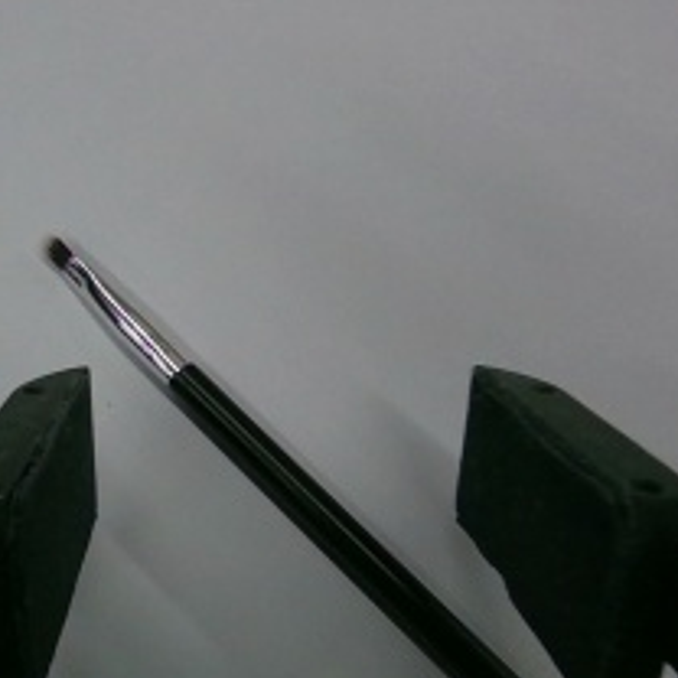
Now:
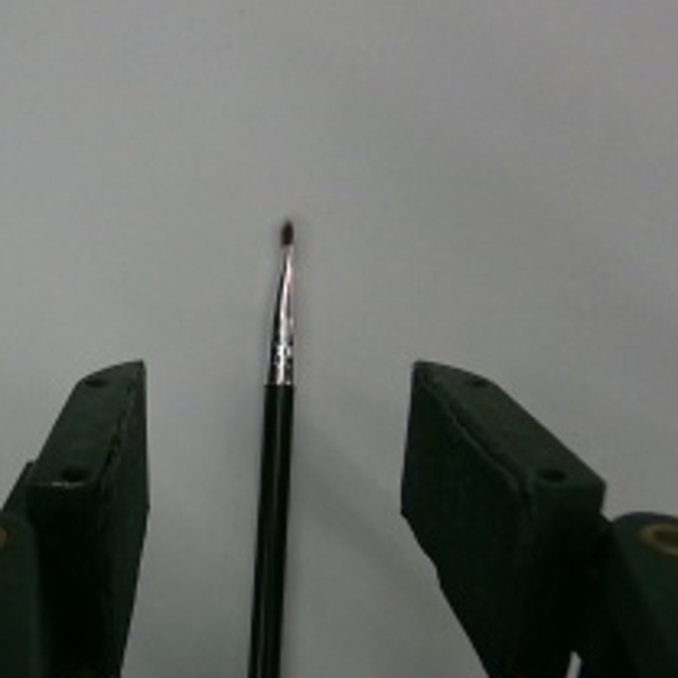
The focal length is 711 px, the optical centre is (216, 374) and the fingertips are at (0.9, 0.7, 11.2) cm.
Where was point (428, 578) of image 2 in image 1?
[491, 591]
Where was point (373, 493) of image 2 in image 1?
[414, 501]
